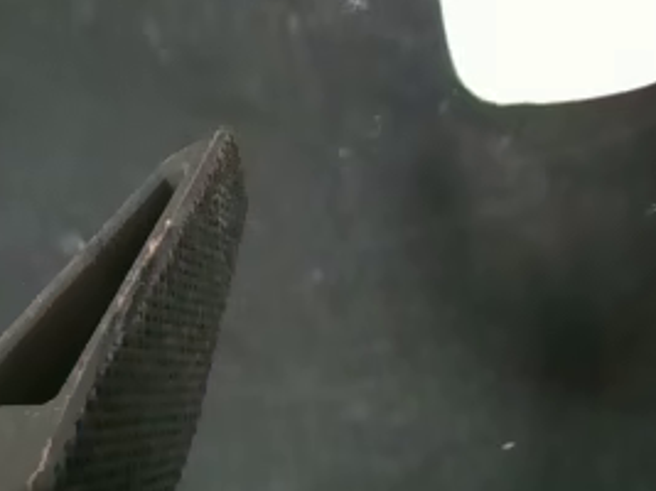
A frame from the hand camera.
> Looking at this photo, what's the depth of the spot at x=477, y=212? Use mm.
Somewhere near 217 mm.
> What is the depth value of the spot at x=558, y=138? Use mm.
About 205 mm from the camera.
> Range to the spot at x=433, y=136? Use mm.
It's 209 mm away.
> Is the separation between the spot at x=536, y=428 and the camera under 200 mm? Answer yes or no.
no
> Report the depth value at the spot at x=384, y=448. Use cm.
Around 25.9 cm.
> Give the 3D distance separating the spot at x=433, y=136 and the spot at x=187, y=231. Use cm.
It comes to 11.7 cm.
